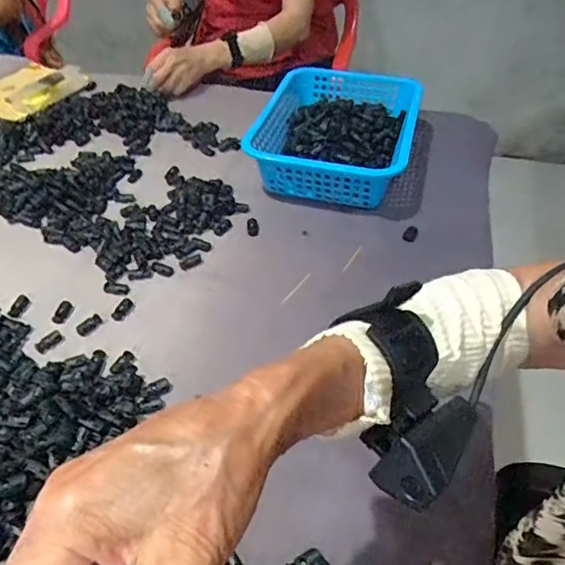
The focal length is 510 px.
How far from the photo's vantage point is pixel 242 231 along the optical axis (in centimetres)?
67.5

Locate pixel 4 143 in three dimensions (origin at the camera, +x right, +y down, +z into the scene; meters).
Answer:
(-0.447, -0.224, 0.826)

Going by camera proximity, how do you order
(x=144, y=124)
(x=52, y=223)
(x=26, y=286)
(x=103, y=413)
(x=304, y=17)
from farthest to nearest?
(x=304, y=17) > (x=144, y=124) > (x=52, y=223) > (x=26, y=286) > (x=103, y=413)

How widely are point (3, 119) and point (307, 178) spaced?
1.874ft

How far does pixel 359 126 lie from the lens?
0.76 meters

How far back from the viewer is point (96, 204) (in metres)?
0.71

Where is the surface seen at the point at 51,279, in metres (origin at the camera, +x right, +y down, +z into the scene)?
(-0.275, -0.003, 0.612)

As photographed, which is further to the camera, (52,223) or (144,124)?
(144,124)

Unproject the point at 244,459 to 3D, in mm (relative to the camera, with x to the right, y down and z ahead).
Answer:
(-13, 62, 180)

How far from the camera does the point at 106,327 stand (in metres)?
0.56

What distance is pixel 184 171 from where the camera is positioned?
791 millimetres

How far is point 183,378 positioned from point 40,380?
0.13m

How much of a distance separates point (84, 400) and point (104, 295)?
153 mm

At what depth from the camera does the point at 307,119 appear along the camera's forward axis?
79.4cm

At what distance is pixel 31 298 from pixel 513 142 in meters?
2.05

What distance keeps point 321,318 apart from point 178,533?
1.470 feet

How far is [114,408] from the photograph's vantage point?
0.47 m

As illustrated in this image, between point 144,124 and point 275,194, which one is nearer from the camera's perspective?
point 275,194

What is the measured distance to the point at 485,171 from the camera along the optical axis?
107.0 centimetres

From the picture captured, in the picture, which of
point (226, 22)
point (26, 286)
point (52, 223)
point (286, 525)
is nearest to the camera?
point (286, 525)

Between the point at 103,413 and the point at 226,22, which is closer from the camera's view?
the point at 103,413

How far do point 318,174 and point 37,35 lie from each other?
95.6 centimetres

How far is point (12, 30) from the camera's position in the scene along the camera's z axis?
1185 mm
